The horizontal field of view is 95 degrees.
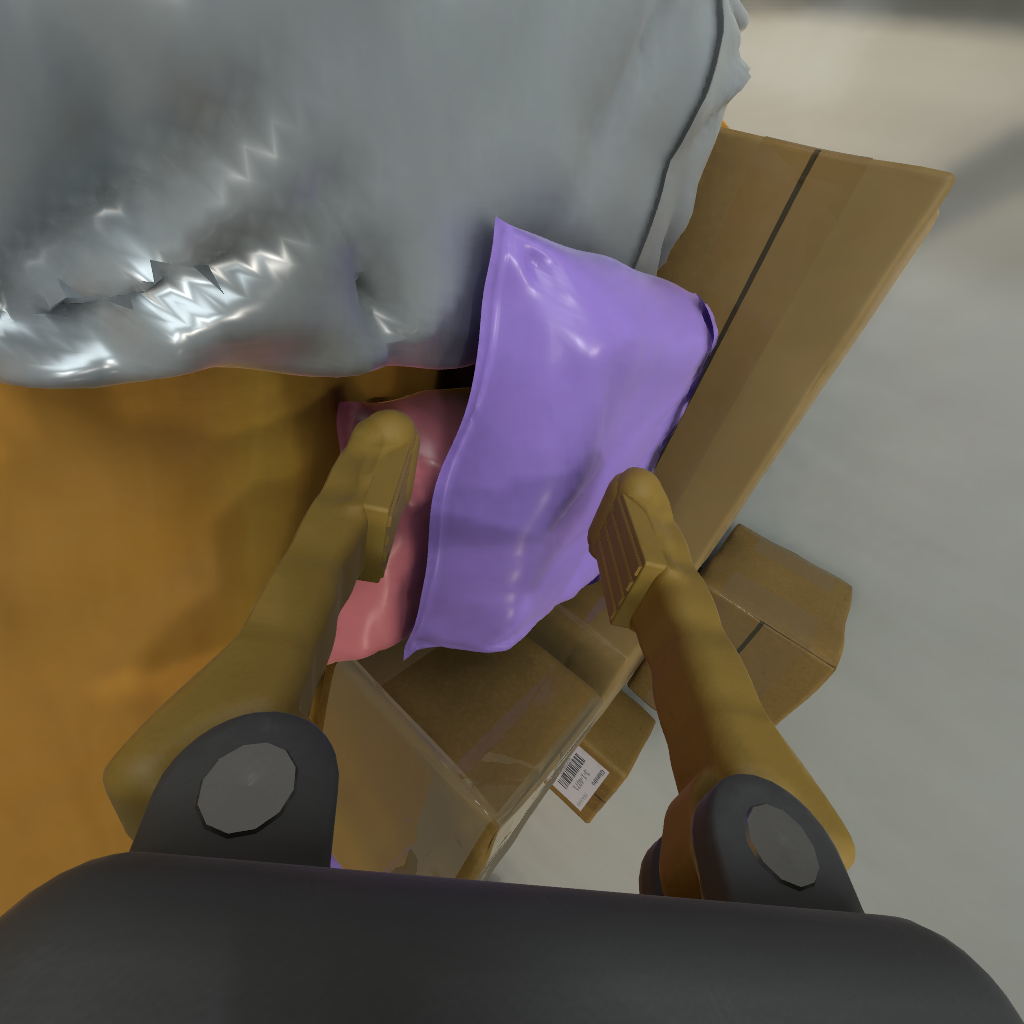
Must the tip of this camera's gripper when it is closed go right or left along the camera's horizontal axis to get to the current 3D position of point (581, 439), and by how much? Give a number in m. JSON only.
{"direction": "right", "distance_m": 0.020}

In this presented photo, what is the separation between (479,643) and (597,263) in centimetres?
13.4

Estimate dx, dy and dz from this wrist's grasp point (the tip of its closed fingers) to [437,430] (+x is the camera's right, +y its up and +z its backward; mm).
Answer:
(-23, 19, -14)

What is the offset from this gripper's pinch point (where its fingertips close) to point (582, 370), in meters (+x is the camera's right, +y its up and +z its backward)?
(0.019, 0.029, 0.014)

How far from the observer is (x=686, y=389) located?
186 mm

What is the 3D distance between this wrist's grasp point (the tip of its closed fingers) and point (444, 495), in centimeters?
2.4

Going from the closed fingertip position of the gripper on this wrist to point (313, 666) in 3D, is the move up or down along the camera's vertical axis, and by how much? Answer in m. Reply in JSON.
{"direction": "down", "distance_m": 0.031}

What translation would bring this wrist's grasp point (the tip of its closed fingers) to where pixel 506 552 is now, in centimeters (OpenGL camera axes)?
(-0.1, -2.1, -2.0)

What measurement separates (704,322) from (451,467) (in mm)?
116

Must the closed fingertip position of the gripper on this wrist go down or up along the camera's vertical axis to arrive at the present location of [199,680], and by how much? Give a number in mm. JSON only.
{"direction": "down", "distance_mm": 29}

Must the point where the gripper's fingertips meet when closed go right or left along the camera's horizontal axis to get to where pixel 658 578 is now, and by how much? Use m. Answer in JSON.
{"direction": "right", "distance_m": 0.034}

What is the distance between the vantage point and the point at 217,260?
0.082 m

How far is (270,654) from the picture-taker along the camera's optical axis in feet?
0.213

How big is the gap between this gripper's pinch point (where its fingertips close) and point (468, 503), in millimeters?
18

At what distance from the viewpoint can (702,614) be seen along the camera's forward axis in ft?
0.319

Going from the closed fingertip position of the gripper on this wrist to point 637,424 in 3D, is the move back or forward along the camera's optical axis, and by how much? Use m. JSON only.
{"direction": "forward", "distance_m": 0.034}

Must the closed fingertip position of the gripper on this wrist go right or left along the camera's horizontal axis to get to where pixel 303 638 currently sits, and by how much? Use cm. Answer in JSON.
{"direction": "left", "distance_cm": 3.0}

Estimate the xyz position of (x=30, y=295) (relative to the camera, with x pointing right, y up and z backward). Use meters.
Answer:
(-0.077, 0.035, -0.075)

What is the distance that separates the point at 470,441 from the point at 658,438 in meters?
0.097

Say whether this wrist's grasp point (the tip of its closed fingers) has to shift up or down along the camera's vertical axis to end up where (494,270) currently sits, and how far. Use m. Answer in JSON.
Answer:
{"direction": "up", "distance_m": 0.049}
